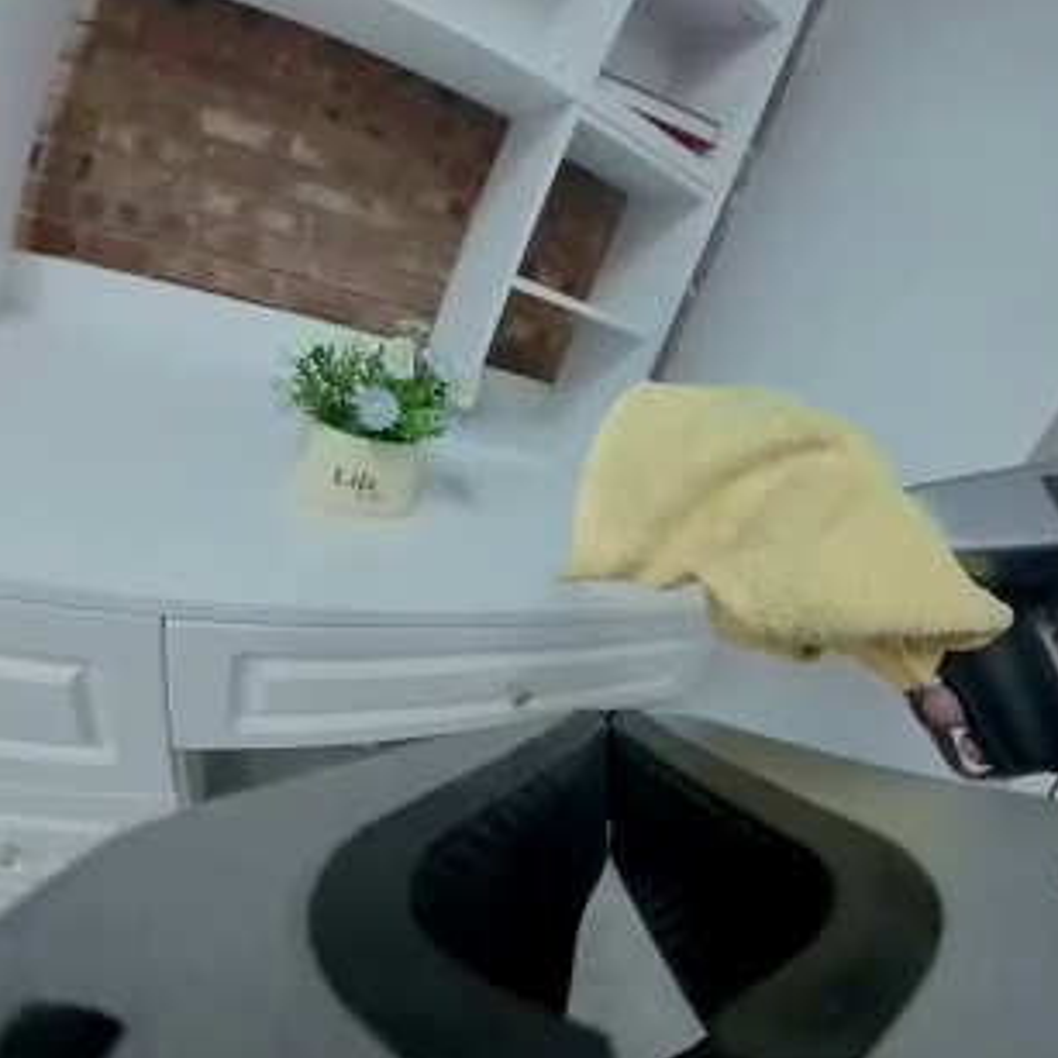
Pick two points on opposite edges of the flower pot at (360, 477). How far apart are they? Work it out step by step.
Physical size ≈ 11.8 cm
Opposite edges: (297, 462), (418, 488)
Size in the image = sqrt((418 - 297)^2 + (488 - 462)^2) = 124 px
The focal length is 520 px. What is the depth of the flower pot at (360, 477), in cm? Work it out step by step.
Distance = focal length * physical size / size in the image = 520 * 11.8 / 124 = 49.5 cm
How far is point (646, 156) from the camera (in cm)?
70.1
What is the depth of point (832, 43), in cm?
98.8
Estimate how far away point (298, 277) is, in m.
0.80
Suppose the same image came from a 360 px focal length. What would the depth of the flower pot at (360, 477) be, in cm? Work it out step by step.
Distance = focal length * physical size / size in the image = 360 * 11.8 / 124 = 34.3 cm
